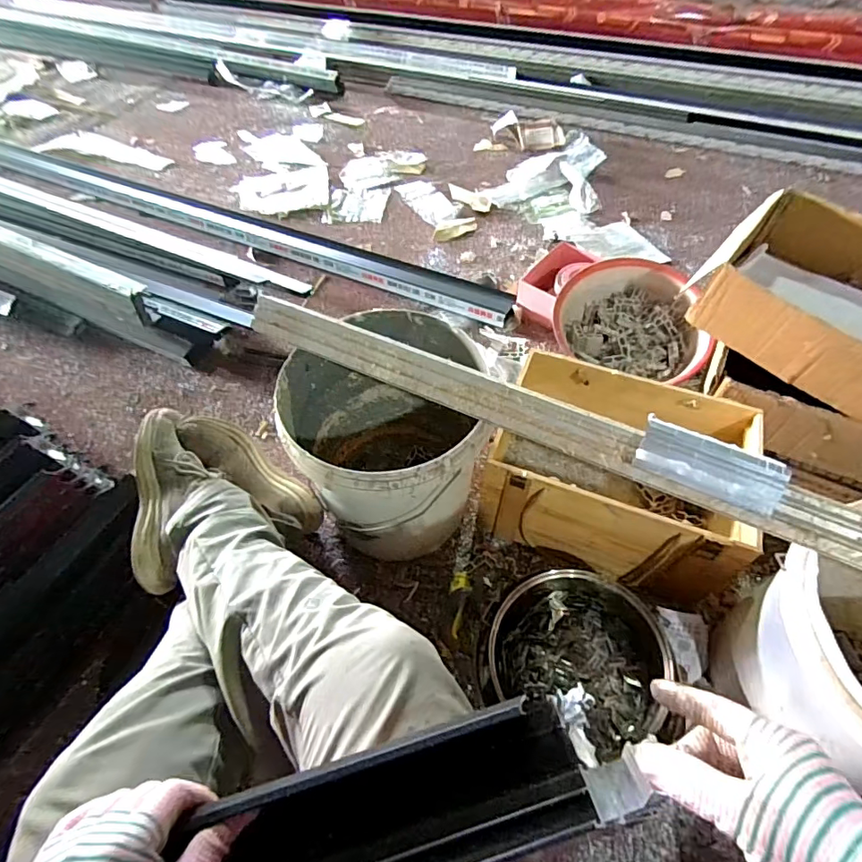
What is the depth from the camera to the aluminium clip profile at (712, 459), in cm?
54.7
